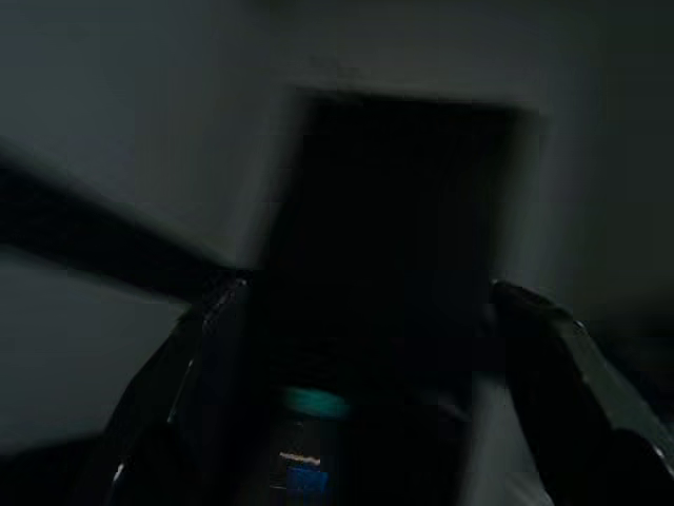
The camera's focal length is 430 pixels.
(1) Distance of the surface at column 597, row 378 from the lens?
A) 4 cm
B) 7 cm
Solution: B)
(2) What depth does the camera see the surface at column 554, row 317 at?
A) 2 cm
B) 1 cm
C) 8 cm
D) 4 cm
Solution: C)
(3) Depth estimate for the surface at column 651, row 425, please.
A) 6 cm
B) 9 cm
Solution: A)
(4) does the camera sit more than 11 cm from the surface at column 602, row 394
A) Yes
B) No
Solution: B)
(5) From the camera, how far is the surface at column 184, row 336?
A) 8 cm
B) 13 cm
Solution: A)
